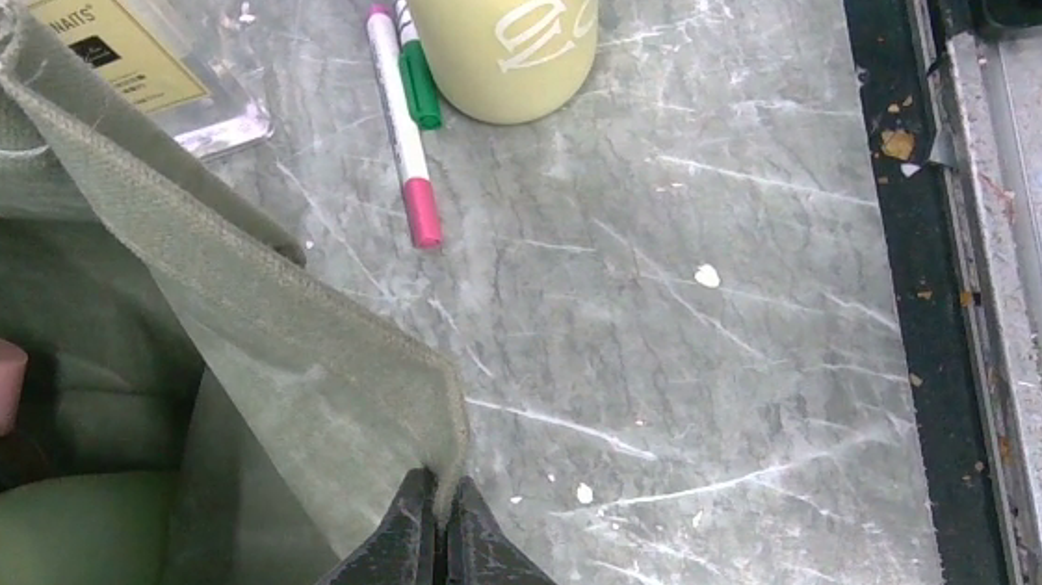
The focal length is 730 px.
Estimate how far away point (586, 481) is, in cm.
30.7
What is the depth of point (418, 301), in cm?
33.0
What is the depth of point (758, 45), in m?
0.320
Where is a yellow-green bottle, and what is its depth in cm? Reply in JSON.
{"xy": [506, 21], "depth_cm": 25.7}
